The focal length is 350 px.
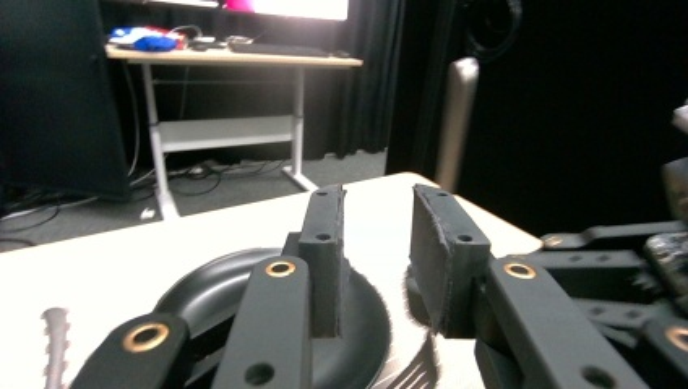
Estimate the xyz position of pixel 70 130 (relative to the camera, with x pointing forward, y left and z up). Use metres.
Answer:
(1.377, 1.083, 0.257)

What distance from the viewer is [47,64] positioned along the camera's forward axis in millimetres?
1266

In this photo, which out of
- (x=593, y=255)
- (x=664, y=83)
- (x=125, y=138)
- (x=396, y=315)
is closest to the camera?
(x=593, y=255)

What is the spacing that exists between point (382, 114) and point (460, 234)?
2.570 metres

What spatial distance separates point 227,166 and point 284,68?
0.673m

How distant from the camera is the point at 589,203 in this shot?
108.1 centimetres

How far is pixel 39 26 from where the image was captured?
3.968 ft

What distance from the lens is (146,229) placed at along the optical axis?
1.495ft

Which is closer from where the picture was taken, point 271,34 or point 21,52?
point 21,52

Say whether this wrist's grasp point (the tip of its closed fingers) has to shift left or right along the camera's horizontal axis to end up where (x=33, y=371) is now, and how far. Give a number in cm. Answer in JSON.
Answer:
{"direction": "left", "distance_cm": 25.3}

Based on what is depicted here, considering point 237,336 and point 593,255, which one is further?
point 593,255

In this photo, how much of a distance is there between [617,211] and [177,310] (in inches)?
46.12

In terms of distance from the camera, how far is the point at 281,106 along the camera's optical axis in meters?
2.047

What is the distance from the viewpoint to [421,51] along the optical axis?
4.547 ft

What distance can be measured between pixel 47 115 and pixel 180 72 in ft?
1.902

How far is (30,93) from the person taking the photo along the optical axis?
1333mm

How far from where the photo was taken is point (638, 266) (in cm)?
13.8

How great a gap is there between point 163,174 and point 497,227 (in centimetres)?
156.9

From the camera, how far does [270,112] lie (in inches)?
79.97

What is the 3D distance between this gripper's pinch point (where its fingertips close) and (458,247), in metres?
0.040

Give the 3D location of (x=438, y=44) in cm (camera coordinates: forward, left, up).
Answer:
(137.4, -36.7, 59.2)

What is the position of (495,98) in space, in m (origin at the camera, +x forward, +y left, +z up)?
(1.348, -0.578, 0.376)

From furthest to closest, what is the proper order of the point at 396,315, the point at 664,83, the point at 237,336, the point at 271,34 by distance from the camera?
the point at 271,34 → the point at 664,83 → the point at 396,315 → the point at 237,336

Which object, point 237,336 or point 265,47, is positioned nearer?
point 237,336

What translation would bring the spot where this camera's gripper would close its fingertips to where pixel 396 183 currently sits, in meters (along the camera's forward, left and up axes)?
(0.551, -0.087, 0.029)

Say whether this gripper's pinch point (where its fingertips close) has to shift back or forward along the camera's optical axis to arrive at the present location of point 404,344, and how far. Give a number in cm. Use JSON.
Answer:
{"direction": "forward", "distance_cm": 21.8}

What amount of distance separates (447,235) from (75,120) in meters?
1.688
